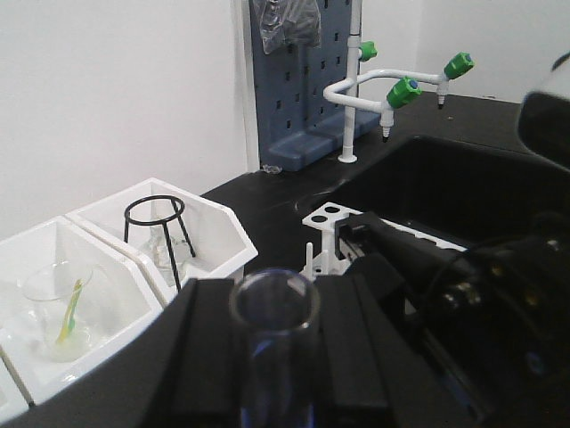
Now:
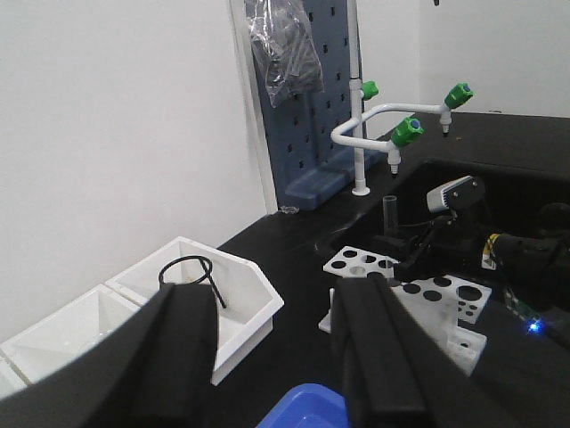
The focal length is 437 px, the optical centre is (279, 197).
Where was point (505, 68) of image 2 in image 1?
[504, 53]
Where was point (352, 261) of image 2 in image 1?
[333, 216]
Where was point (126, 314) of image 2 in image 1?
[85, 247]
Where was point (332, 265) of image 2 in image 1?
[312, 219]
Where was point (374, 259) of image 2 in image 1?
[357, 215]
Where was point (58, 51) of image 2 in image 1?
out of view
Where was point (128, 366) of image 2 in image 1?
on the gripper
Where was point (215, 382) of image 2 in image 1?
hidden
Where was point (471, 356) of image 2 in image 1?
hidden
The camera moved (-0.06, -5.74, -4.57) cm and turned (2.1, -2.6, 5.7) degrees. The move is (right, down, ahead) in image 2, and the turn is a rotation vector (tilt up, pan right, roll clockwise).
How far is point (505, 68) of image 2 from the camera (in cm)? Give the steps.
Match in image 1: (504, 53)
Lens distortion: small
With the camera's turn undone = (504, 53) rotated by (-2.1, 2.6, -5.7) degrees = (512, 45)
Shift in y = 45 − 68 = -23 px
Pixels from centre = 45 − 197 = -152 px
Depth = (focal length × move down − pixels from centre × move ahead) / shift = (437 × (-5.74) − (-152) × (-4.57)) / (-23) = (-2508.38 − 694.64) / (-23) = -3203.02 / (-23) = 139.3 cm
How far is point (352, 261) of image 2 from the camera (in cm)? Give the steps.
Match in image 1: (333, 216)
Lens distortion: small
With the camera's turn undone = (333, 216) rotated by (-2.1, 2.6, -5.7) degrees = (356, 226)
Shift in y = 226 − 261 = -35 px
Pixels from centre = 226 − 197 = 29 px
Depth = (focal length × move down − pixels from centre × move ahead) / shift = (437 × (-5.74) − 29 × (-4.57)) / (-35) = (-2508.38 − (-132.53)) / (-35) = -2375.85 / (-35) = 67.9 cm
